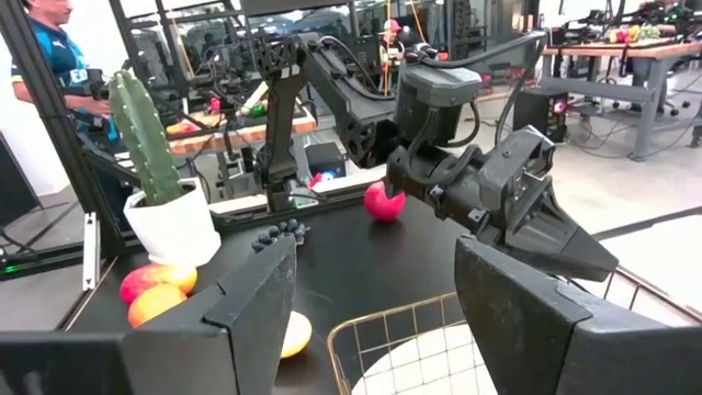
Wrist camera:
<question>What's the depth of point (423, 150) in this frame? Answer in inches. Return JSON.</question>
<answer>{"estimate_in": 13.6}</answer>
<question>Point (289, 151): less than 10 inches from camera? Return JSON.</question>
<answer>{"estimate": false}</answer>
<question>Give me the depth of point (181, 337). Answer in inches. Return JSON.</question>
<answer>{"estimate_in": 1.8}</answer>
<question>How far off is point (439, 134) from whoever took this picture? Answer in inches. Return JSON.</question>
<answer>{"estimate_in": 12.6}</answer>
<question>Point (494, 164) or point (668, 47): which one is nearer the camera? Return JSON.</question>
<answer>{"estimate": "point (494, 164)"}</answer>
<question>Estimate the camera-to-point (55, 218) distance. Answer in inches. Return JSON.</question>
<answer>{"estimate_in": 112.7}</answer>
